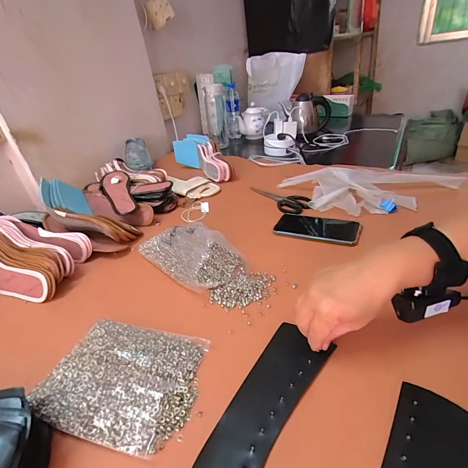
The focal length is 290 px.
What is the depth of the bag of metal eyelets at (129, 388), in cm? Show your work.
Endpoints: (36, 385), (187, 421)
Actual span ≈ 18.1 cm
Span in pixels = sqrt((187 - 36)^2 + (421 - 385)^2) = 155 px
Distance from the camera = focal length * actual span / span in pixels = 290 * 18.1 / 155 = 33.9 cm
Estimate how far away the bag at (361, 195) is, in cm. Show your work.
Endpoints: (282, 182), (457, 189)
Actual span ≈ 39.4 cm
Span in pixels = sqrt((457 - 282)^2 + (189 - 182)^2) = 175 px
Distance from the camera = focal length * actual span / span in pixels = 290 * 39.4 / 175 = 65.3 cm
